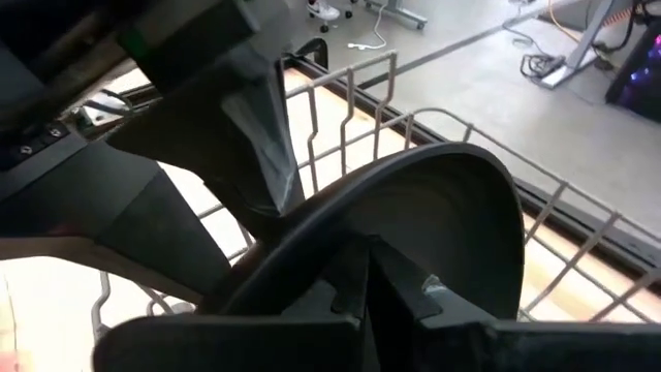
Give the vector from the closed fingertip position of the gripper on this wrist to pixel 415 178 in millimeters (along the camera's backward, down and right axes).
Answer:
(-20, -22, 22)

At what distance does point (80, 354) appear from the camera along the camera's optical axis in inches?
10.72

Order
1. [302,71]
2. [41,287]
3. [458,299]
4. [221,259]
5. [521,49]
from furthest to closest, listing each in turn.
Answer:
[521,49]
[302,71]
[41,287]
[221,259]
[458,299]

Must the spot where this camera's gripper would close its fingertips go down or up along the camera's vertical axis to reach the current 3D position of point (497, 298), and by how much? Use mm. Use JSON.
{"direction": "down", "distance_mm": 40}

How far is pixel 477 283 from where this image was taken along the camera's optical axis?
173 mm

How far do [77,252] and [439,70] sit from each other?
2.412 m

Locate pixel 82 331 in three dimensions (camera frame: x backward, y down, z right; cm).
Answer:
(-28.6, 12.5, -21.7)

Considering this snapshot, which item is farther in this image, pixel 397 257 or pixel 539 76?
pixel 539 76

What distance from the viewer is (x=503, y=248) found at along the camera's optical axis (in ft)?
0.554

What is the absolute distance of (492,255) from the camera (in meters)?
0.170

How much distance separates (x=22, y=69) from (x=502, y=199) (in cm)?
16.8

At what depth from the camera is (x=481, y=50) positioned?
2.421m

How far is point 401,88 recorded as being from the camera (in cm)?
208.2

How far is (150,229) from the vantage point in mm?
93

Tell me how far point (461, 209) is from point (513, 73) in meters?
2.439

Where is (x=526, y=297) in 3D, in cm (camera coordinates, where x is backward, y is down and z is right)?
(-29.9, 9.9, 17.5)

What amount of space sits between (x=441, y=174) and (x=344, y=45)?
2.573 meters

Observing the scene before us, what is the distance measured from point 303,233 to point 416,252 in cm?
7.8

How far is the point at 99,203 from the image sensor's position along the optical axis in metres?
0.085

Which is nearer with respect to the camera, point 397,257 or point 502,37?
point 397,257

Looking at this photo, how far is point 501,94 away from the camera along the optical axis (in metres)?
2.010

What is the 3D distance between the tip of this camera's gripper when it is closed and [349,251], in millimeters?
22

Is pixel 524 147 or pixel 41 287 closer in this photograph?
pixel 41 287

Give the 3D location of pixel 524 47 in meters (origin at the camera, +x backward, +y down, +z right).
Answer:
(-2.440, -1.034, 1.412)

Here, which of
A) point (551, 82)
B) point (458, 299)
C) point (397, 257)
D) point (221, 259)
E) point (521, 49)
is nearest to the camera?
point (458, 299)

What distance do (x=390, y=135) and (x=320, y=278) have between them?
16.27 inches

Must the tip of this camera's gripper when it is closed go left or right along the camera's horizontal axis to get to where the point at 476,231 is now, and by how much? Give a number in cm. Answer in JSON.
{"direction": "right", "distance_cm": 6.0}
